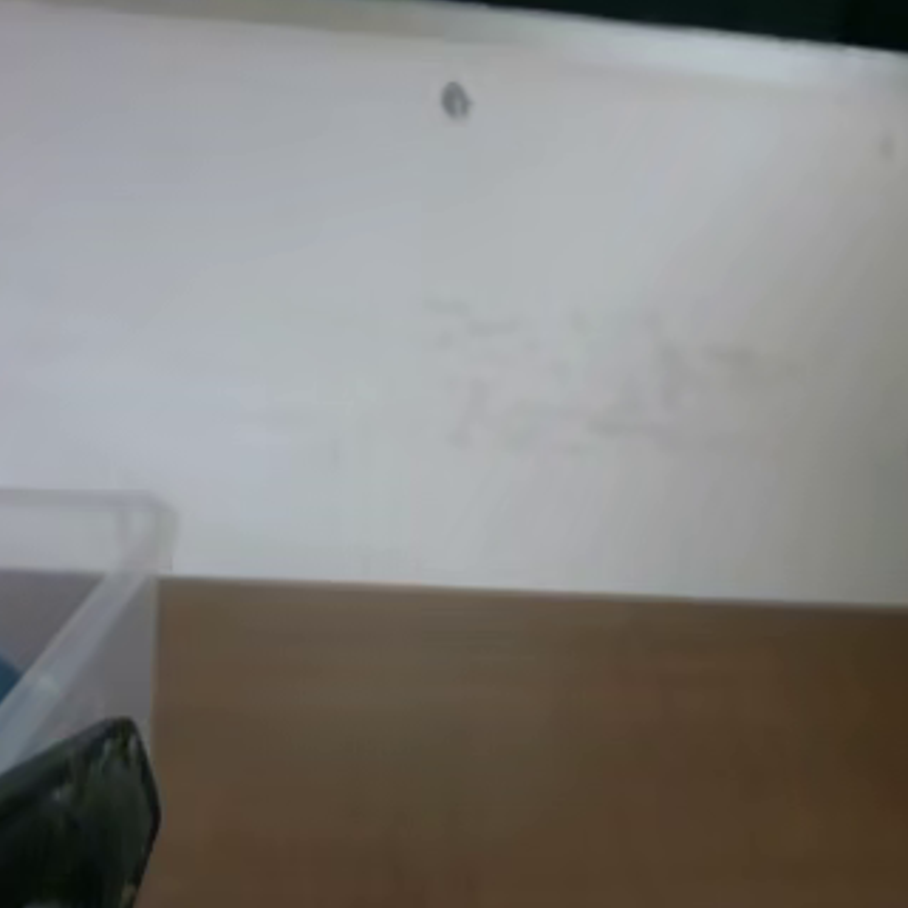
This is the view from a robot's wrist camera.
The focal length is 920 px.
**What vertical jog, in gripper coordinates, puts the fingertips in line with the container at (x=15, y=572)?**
It's 16.9 centimetres down.

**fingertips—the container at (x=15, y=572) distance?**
Looks like 43.3 centimetres.

